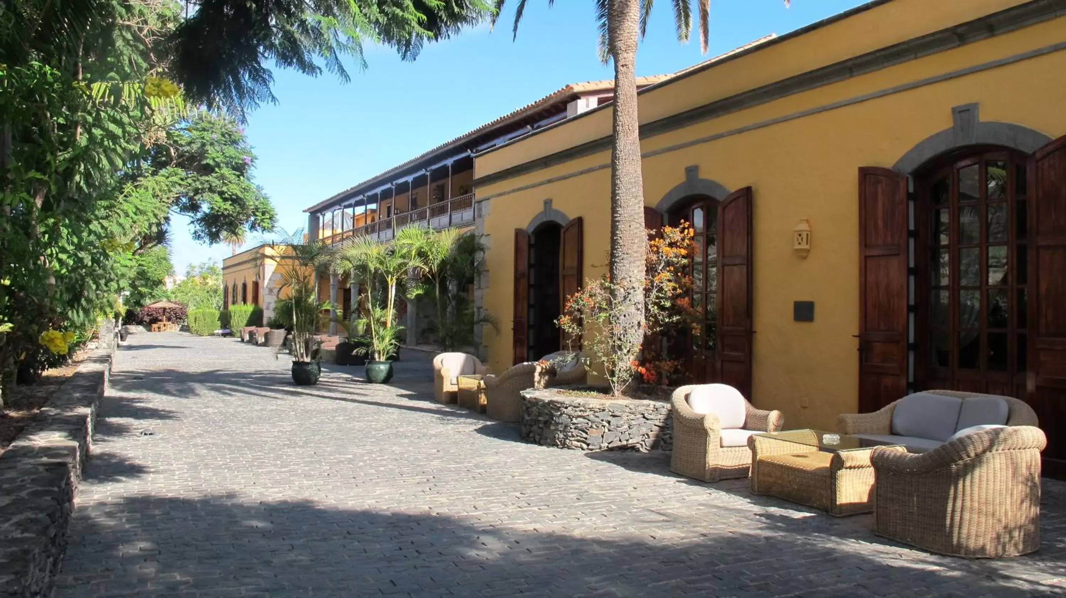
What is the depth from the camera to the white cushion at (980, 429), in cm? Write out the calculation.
Edges: (947, 440), (1005, 425)
Real span across the view ~ 37.0 cm
Apparent span = sqrt((1005 - 947)**2 + (440 - 425)**2) = 60 px
Focal length ~ 800 px
Depth = focal length * real span / apparent span = 800 * 37.0 / 60 = 493.3 cm
